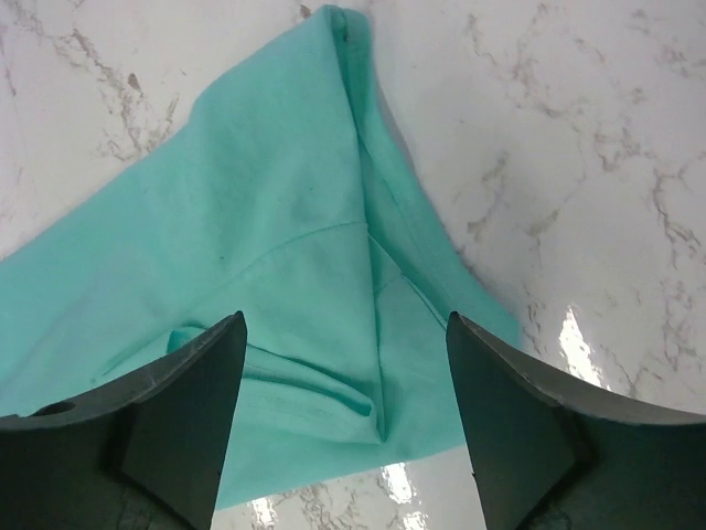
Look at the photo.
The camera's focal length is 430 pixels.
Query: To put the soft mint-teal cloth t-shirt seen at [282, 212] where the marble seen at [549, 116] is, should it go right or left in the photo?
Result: Right.
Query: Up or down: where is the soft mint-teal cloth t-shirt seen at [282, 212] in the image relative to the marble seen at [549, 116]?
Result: Down.
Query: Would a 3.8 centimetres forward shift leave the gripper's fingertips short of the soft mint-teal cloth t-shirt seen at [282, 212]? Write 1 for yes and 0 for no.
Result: 1
